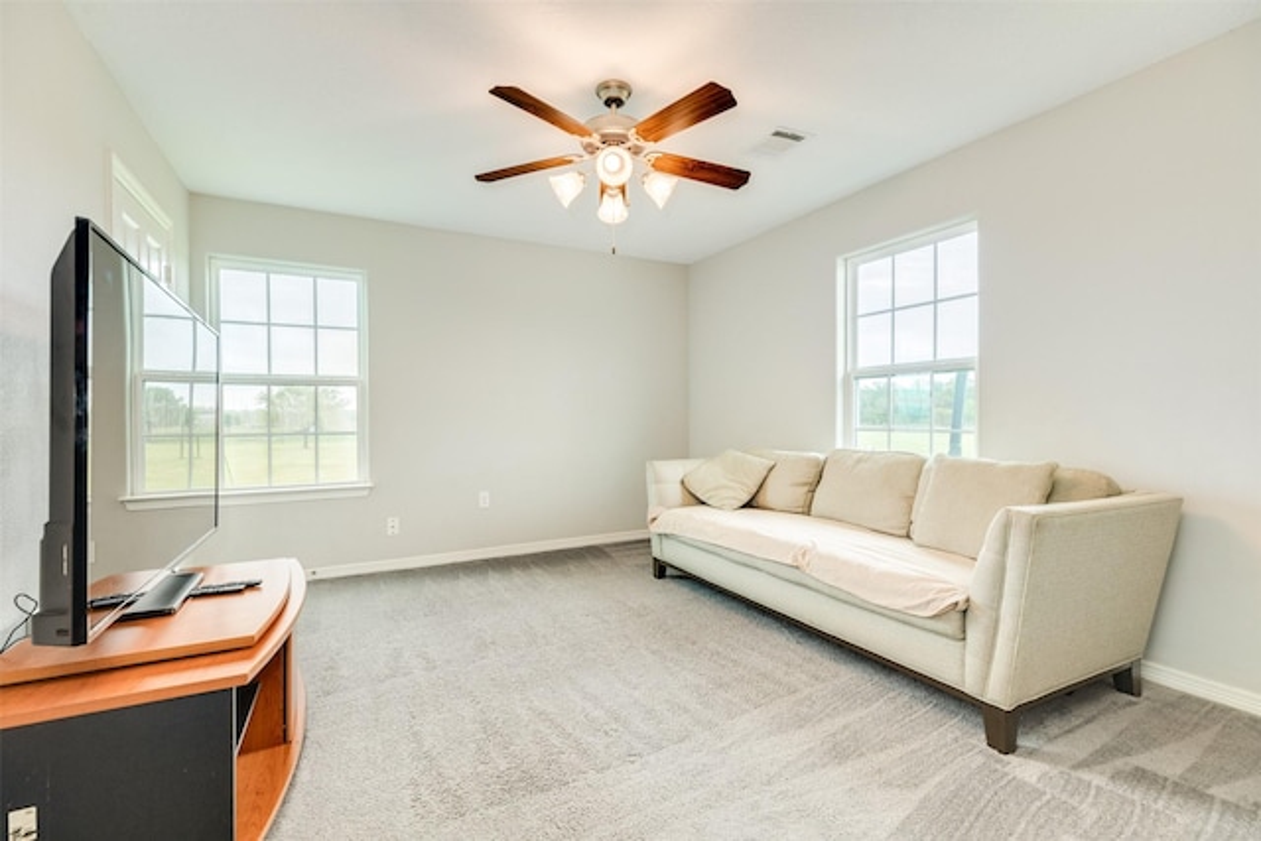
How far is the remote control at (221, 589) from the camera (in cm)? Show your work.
Edge pixels: (189, 592), (262, 585)
Actual span across the view ≈ 23.1 cm
Apparent span = √((262 - 189)² + (592 - 585)²) = 73 px
Focal length ≈ 580 px
Depth = focal length × actual span / apparent span = 580 × 23.1 / 73 = 183.5 cm
